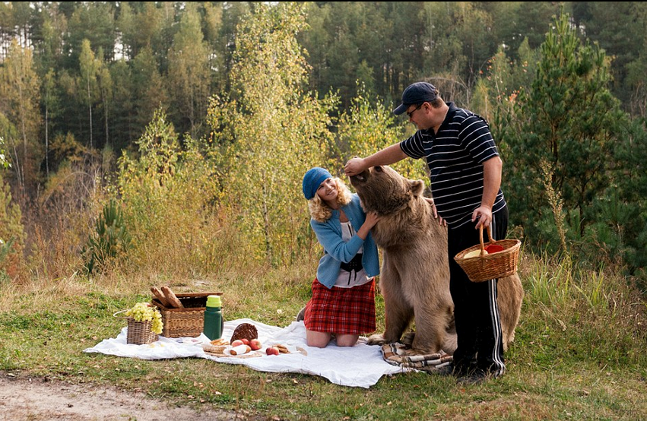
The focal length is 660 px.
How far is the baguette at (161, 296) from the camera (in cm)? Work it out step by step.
Opposite edges: (153, 286), (166, 307)
Physical size ~ 20.7 cm
Size in the image = sqrt((166 - 153)**2 + (307 - 286)**2) = 25 px
Distance from the camera = focal length * physical size / size in the image = 660 * 20.7 / 25 = 546.5 cm
